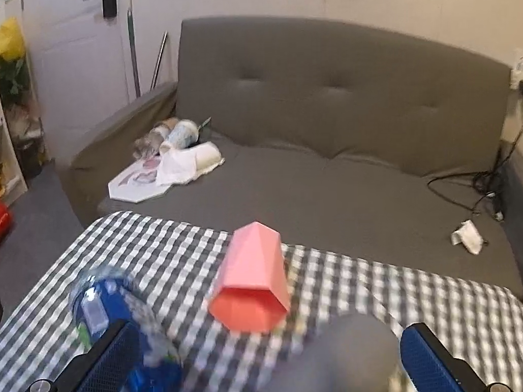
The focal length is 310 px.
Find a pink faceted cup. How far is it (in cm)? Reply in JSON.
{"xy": [253, 283], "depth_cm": 24.4}
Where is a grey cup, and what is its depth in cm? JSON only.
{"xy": [331, 373], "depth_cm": 18.0}
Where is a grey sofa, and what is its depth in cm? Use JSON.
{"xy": [323, 145], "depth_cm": 99.5}
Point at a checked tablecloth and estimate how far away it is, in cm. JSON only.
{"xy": [450, 297], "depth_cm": 30.3}
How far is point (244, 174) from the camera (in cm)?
88.9
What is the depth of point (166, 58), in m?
1.08
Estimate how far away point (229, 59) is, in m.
0.94
